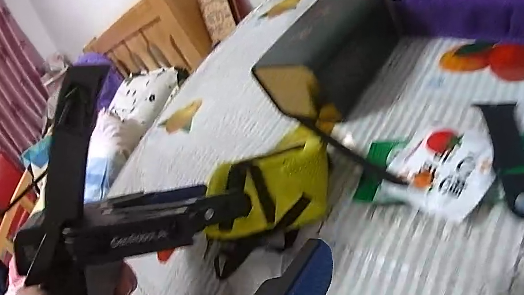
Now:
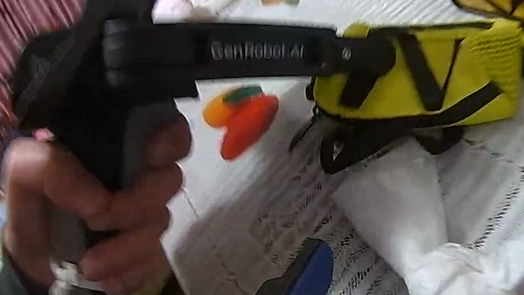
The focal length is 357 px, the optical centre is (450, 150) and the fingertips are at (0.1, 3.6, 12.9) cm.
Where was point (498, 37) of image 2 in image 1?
[306, 156]
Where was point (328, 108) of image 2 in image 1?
[213, 235]
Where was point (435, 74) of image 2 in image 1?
[271, 195]
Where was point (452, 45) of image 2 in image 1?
[279, 170]
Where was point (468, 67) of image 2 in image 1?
[286, 189]
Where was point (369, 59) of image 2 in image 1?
[228, 200]
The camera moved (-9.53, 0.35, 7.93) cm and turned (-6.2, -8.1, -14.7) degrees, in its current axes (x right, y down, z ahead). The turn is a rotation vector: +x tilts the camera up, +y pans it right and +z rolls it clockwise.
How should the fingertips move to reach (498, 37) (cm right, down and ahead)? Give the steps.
Same point in image 1: (306, 156)
Lens distortion: too large to triangulate
Estimated depth ≈ 15.6 cm
Right of the camera ≈ 2.2 cm
Down from the camera ≈ -5.1 cm
Offset = (right, down, depth) - fingertips = (2.2, -5.1, 15.6) - (0.1, 3.6, 12.9) = (2.1, -8.7, 2.7) cm
Is that point where the fingertips would close? no
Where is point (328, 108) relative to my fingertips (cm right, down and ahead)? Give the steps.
Same point in image 1: (213, 235)
Lens distortion: too large to triangulate
Estimated depth ≈ 16.3 cm
Right of the camera ≈ -5.8 cm
Down from the camera ≈ -2.0 cm
Offset = (right, down, depth) - fingertips = (-5.8, -2.0, 16.3) - (0.1, 3.6, 12.9) = (-5.9, -5.6, 3.4) cm
Is that point where the fingertips would close? no
